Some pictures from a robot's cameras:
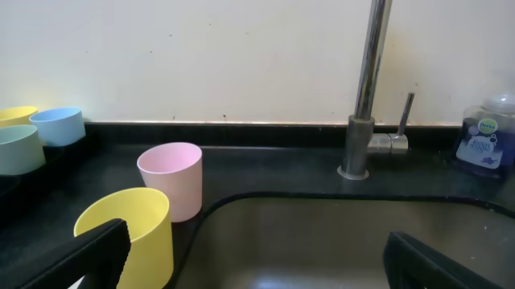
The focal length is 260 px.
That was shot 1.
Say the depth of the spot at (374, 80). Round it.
0.36 m
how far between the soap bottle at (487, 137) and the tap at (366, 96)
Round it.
0.20 m
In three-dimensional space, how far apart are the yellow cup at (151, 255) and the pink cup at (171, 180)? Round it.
0.10 m
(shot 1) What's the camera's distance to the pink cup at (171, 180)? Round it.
0.30 m
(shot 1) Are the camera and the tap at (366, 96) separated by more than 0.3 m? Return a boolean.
true
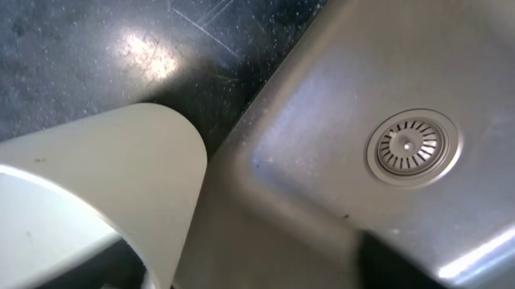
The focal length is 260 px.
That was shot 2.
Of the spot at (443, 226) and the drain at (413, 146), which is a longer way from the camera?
the spot at (443, 226)
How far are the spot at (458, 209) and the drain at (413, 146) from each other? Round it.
0.05 m
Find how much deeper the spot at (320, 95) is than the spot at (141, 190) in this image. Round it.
0.05 m
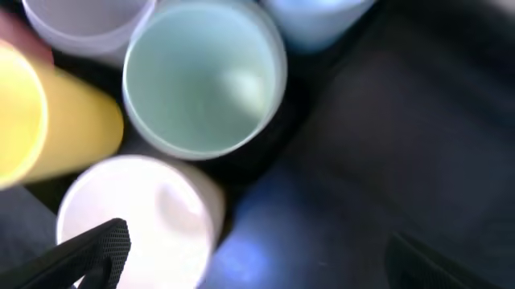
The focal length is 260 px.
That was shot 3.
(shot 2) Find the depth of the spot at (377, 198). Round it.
0.16 m
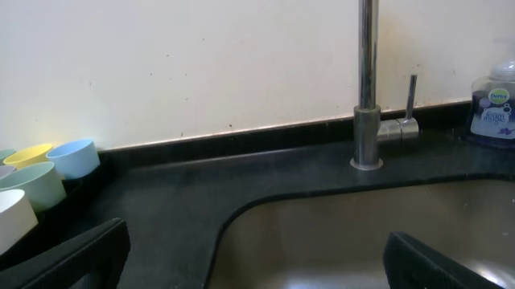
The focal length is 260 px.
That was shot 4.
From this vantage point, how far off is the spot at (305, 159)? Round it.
0.45 m
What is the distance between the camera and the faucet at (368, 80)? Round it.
0.36 m
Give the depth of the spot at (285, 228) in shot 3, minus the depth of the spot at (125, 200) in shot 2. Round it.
0.13 m
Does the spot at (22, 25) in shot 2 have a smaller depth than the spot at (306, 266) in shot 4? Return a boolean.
true
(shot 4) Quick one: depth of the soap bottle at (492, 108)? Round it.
0.38 m
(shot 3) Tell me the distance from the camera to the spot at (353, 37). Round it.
0.19 m
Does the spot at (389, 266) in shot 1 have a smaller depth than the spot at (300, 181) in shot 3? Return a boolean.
true
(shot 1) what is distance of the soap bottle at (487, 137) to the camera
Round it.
0.39 m
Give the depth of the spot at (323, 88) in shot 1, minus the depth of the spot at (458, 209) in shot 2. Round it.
0.32 m
